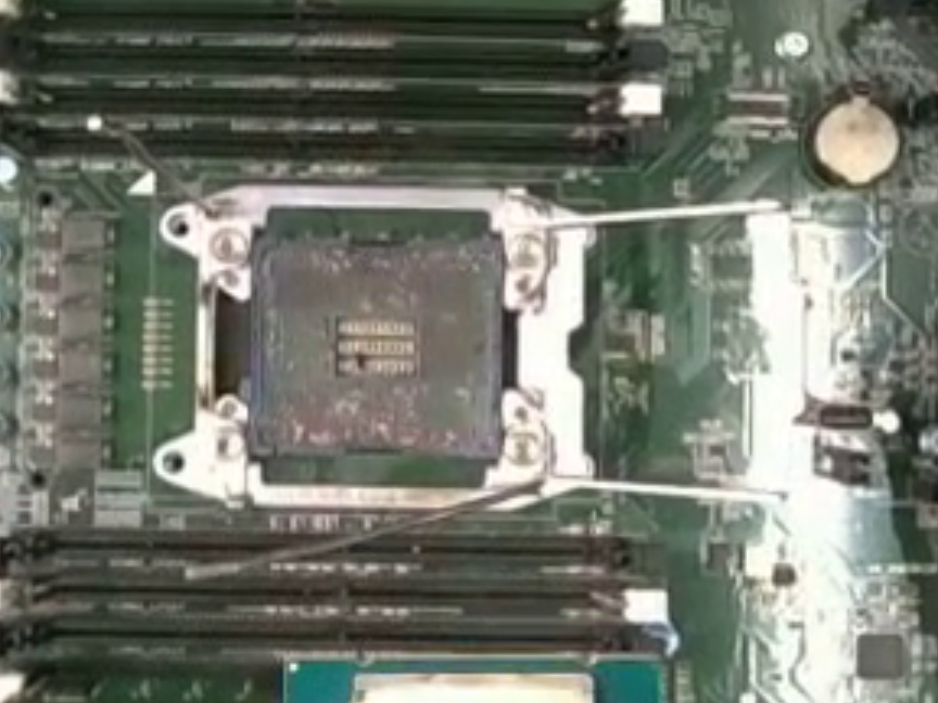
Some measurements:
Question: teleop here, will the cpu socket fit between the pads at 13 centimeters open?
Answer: yes

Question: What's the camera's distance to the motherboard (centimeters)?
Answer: approx. 30.4 centimeters

